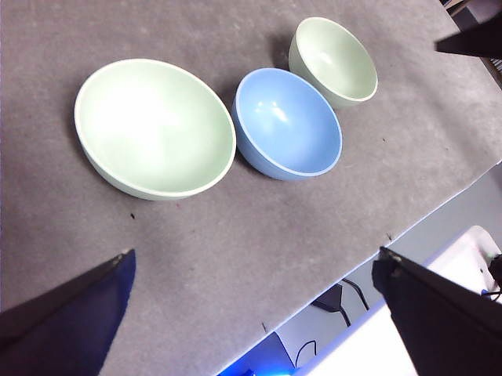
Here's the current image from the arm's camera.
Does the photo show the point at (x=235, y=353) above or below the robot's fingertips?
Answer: In the photo, the point at (x=235, y=353) is below the robot's fingertips.
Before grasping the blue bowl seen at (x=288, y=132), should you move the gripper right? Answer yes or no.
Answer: Yes
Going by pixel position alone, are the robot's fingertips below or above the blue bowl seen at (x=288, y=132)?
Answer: The robot's fingertips appear below the blue bowl seen at (x=288, y=132) in the photo.
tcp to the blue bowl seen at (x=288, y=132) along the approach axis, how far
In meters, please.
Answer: The gripper's remaining advance to be level with the blue bowl seen at (x=288, y=132) is 0.323 meters.
